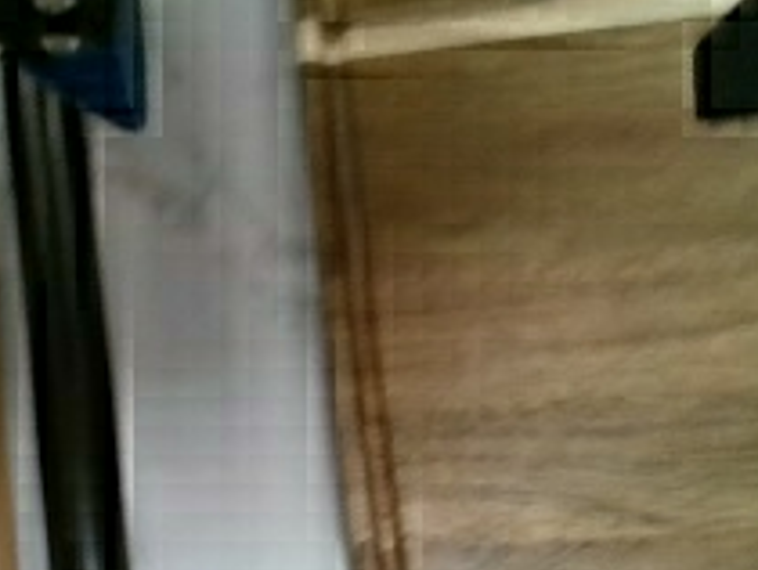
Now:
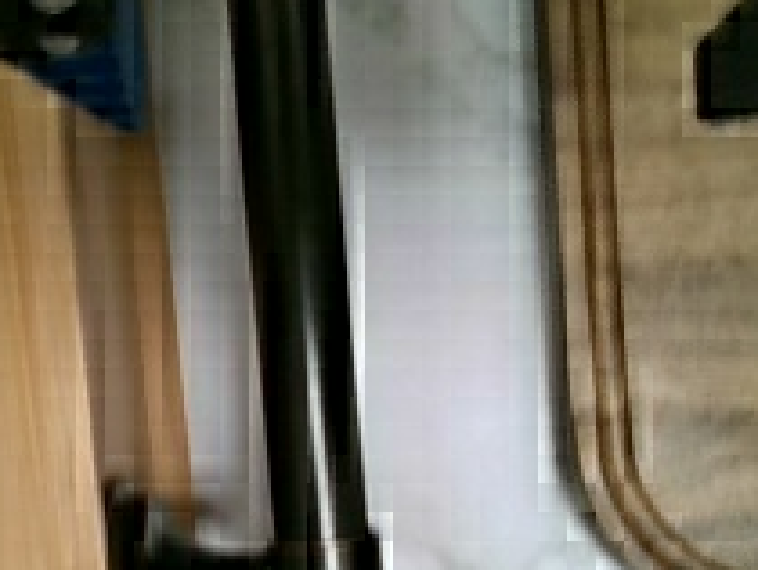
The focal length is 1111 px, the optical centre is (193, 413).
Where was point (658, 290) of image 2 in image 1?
[421, 440]
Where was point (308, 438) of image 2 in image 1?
[79, 557]
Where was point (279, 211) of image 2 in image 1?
[55, 361]
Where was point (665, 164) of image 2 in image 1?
[424, 334]
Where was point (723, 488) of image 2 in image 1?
out of view
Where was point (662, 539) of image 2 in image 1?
out of view
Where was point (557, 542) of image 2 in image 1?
out of view
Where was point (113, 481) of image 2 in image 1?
out of view
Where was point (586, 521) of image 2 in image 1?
out of view
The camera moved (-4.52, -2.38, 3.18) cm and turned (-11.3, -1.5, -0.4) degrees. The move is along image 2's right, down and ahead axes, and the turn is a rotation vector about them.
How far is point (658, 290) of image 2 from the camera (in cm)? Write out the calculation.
In image 1: (421, 440)
Lens distortion: small
Without the rotation = (421, 440) rotated by (11.3, 1.5, 0.4) degrees = (456, 220)
Disparity in x = 456 - 658 = -202 px
Pixels from centre = 456 - 193 = 263 px
Depth = (focal length · move right - pixels from centre · move ahead) / disparity = (1111 · (-4.52) - 263 · 3.18) / (-202) = (-5021.72 - 836.34) / (-202) = -5858.06 / (-202) = 29.0 cm
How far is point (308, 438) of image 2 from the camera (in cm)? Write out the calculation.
In image 1: (79, 557)
Lens distortion: small
Without the rotation = (79, 557) rotated by (11.3, 1.5, 0.4) degrees = (109, 336)
Disparity in x = 109 - 308 = -199 px
Pixels from centre = 109 - 193 = -84 px
Depth = (focal length · move right - pixels from centre · move ahead) / disparity = (1111 · (-4.52) - (-84) · 3.18) / (-199) = (-5021.72 - (-267.12)) / (-199) = -4754.6 / (-199) = 23.9 cm
